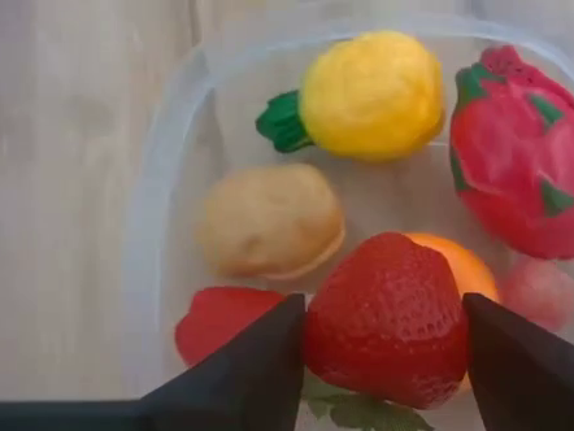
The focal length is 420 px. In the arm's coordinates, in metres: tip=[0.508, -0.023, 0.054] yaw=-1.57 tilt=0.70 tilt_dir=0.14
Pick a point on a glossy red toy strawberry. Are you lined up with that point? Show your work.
Glossy red toy strawberry: pixel (386, 318)
Spot straight below the gripper: (386, 307)
Gap right in the picture ≈ 0.001 m
Gap up in the picture ≈ -0.005 m
Picture right, in the arm's axes = (cos(yaw), sin(yaw)) = (cos(-1.57), sin(-1.57)) = (0.001, -1.000)
Picture up, in the arm's axes = (-sin(yaw), cos(yaw)) = (1.000, 0.001)
Move = gap right × picture right + gap up × picture up = 0.001 × (0.001, -1.000) + (-0.005) × (1.000, 0.001) = (-0.005, -0.001) m
Goal = tip + move = (0.508, -0.023) + (-0.005, -0.001) = (0.503, -0.024) m
Length of the move = √((-0.005)² + (-0.001)²) = 0.005 m
Lined up (within 0.02 m)? 0.005 < 0.02, so yes
